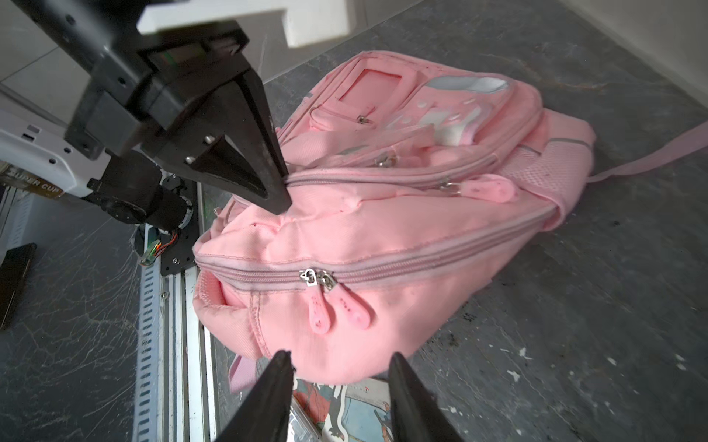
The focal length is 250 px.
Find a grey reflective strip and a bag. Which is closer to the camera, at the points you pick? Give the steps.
Grey reflective strip: pixel (564, 140), depth ≈ 21.9 cm
Bag: pixel (433, 163), depth ≈ 18.8 cm
Depths: 18.8 < 21.9
Answer: bag
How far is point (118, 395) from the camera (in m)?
0.367
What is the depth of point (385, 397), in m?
0.281
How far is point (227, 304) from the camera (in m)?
0.206
